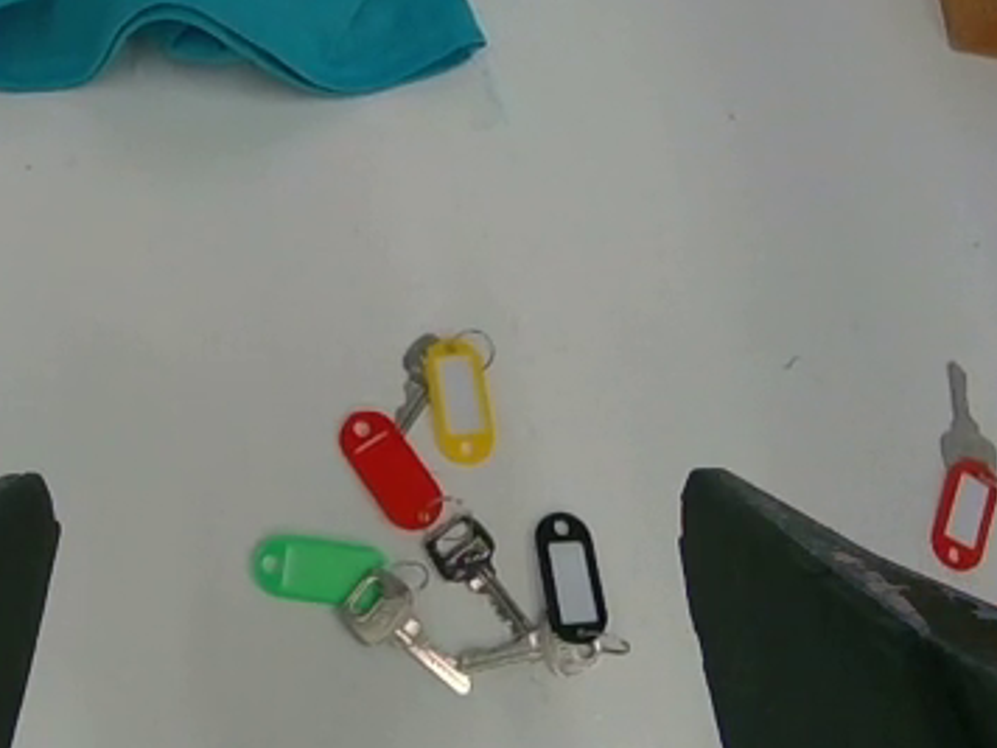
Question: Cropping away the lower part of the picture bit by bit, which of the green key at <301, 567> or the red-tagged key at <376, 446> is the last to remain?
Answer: The red-tagged key

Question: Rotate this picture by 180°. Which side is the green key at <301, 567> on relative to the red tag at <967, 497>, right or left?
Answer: Right

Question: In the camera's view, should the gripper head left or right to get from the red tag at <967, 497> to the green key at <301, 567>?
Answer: Left

